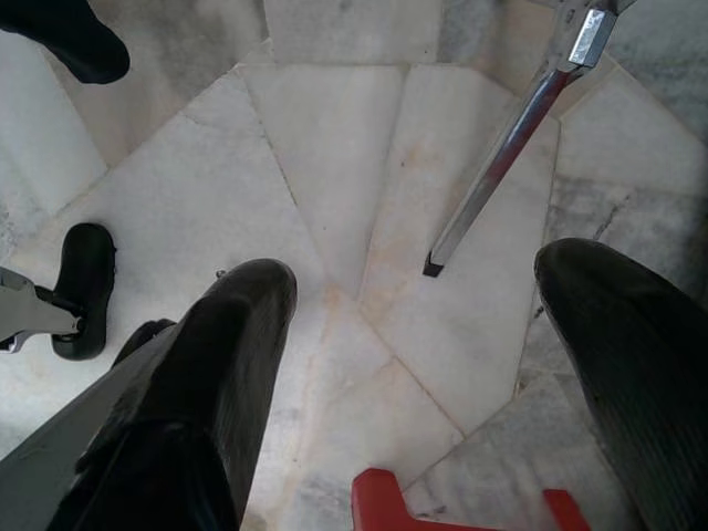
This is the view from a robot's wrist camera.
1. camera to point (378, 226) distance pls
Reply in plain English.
Roughly 24.7 inches from the viewpoint.
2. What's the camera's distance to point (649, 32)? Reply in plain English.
24.5 inches.
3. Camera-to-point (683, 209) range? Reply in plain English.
25.4 inches or so.
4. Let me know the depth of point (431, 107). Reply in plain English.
Depth: 24.1 inches.
